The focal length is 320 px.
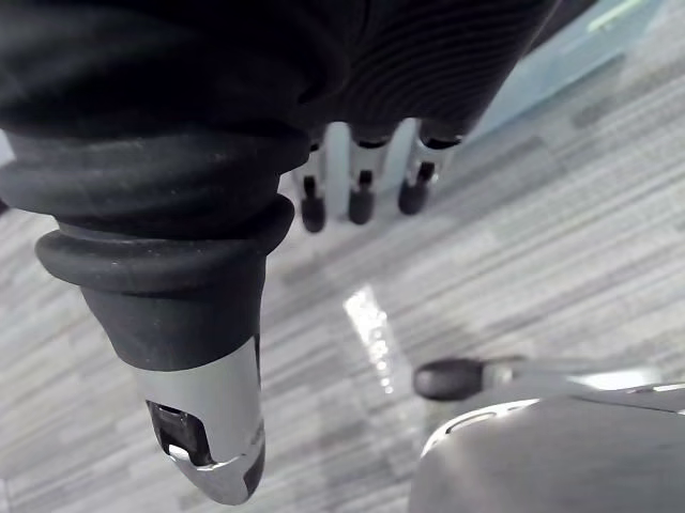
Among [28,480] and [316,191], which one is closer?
[316,191]

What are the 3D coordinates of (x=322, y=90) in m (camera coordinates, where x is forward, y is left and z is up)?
(0.061, 0.002, 0.034)

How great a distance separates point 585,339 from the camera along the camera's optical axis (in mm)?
518

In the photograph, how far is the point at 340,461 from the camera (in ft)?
1.957

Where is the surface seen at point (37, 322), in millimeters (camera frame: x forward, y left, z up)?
(877, 808, -145)

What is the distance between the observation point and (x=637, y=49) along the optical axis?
22.21 inches

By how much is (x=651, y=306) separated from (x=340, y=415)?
53.9cm

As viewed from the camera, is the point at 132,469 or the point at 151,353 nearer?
the point at 151,353

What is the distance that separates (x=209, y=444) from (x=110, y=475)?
0.919 metres

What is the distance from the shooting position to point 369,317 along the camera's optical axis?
629 millimetres

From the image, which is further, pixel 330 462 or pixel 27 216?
pixel 27 216

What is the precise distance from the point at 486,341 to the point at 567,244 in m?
0.214

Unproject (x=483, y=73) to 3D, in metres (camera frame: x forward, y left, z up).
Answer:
(0.075, -0.034, 0.045)

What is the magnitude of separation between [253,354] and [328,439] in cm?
61.4

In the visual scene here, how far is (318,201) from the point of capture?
16.6cm

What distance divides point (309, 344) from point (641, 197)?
24.75 inches

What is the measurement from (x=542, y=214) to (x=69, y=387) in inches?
44.39

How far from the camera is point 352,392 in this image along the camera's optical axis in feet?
2.010

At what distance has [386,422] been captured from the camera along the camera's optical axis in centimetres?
58.8

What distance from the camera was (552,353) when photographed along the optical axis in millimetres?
528

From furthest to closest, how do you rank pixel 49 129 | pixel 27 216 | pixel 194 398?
pixel 27 216
pixel 194 398
pixel 49 129

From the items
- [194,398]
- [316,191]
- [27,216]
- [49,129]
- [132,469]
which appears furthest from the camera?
[27,216]

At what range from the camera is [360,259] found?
2.136 ft
